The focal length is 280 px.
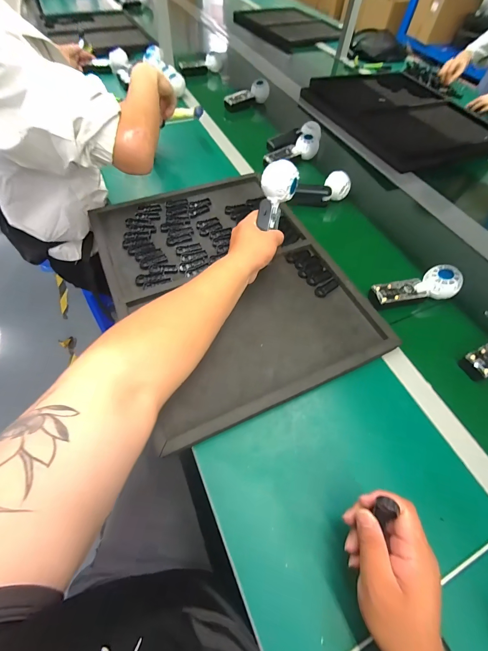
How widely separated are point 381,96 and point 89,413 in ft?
4.436

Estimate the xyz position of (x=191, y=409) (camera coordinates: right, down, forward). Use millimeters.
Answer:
(-78, 124, 414)

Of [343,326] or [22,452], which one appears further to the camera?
[343,326]

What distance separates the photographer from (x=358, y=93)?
1.026 metres

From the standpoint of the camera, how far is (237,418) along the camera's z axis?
0.408 m

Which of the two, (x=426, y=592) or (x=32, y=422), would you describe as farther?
(x=426, y=592)

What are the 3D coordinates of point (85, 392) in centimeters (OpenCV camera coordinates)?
(-13.6, 5.8, 24.1)

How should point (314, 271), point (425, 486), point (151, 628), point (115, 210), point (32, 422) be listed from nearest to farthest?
point (32, 422) < point (151, 628) < point (425, 486) < point (314, 271) < point (115, 210)

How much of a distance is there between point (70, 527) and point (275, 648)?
0.291 m

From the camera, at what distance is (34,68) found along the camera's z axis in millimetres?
427

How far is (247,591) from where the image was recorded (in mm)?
323

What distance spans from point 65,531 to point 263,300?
1.399ft

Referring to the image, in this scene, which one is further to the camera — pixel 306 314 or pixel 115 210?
pixel 115 210

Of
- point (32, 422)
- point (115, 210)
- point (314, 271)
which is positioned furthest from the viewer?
point (115, 210)

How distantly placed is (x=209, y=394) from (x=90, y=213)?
0.492 metres

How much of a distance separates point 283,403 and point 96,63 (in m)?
1.410

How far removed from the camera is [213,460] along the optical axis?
39.2 cm

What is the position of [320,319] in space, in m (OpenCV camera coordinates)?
(0.141, -0.012, 0.518)

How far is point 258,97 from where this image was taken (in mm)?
1003

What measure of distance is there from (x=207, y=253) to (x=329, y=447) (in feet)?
1.386

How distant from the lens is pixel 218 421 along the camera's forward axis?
15.78 inches

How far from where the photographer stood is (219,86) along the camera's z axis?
1201mm

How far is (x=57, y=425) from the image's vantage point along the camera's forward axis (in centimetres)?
21.0
